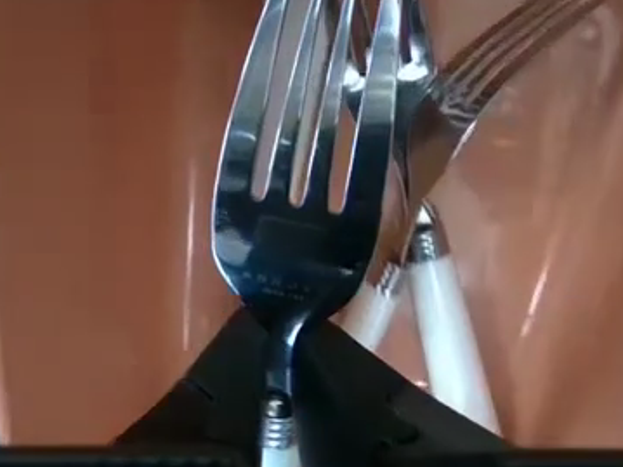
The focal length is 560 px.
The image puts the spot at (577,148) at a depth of 6.2 inches.
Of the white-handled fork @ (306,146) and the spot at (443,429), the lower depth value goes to the spot at (443,429).
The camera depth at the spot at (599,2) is 5.6 inches.
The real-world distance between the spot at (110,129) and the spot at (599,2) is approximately 4.7 inches.
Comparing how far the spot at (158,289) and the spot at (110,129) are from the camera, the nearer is the spot at (110,129).
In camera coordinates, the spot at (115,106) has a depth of 4.8 inches.
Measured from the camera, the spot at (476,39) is 5.8 inches away.
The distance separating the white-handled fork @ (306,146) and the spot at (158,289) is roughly 3.5 inches.
